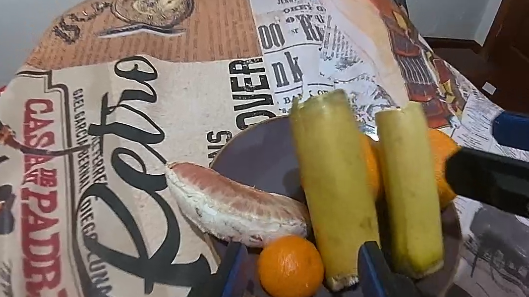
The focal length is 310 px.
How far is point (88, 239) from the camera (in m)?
0.172
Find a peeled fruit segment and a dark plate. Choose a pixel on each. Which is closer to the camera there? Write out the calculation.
Peeled fruit segment: at (233, 211), depth ≈ 16.8 cm
Dark plate: at (261, 160), depth ≈ 23.4 cm
Compare the depths: 16.8 < 23.4
Closer: peeled fruit segment
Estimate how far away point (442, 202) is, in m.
0.210
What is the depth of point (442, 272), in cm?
18.6
